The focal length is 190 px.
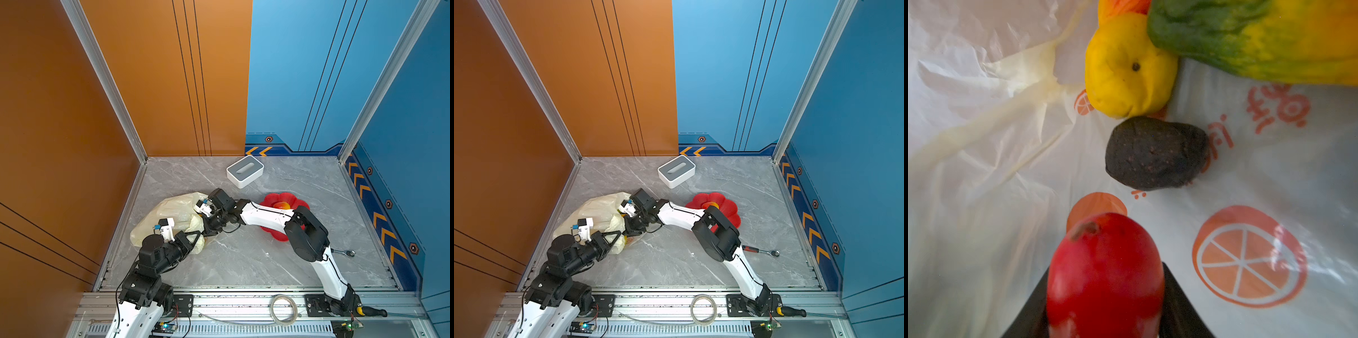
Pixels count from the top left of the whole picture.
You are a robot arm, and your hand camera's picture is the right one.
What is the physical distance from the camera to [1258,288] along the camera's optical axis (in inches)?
5.03

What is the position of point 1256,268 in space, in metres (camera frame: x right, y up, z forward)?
(0.075, -0.057, 0.127)

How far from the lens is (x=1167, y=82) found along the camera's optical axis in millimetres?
141

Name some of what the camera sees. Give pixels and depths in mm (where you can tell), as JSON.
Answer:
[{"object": "yellow pear-like fruit", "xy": [1126, 67], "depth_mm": 132}, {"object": "red mango", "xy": [1103, 246]}, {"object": "dark avocado", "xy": [1156, 152], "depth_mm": 125}, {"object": "green-and-yellow mango", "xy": [1272, 38], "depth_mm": 74}, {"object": "plastic bag", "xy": [966, 140]}]

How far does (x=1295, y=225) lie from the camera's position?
4.38 inches

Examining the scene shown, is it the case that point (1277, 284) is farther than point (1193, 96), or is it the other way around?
point (1193, 96)

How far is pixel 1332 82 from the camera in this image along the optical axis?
2.92 inches

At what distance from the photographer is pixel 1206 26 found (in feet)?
0.300

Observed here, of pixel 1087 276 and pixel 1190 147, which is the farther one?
pixel 1190 147

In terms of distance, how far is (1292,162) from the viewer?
0.356 feet

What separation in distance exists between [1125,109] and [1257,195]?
0.326 ft

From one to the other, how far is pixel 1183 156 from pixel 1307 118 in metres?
0.060

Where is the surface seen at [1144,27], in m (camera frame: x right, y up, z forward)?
(0.007, 0.089, 0.127)

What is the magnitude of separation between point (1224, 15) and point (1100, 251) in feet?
0.339

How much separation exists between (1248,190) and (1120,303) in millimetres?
102

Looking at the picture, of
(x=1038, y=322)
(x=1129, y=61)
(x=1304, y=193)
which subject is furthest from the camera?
(x=1129, y=61)

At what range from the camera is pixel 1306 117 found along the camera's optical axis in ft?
0.335

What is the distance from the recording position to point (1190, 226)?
0.163 metres
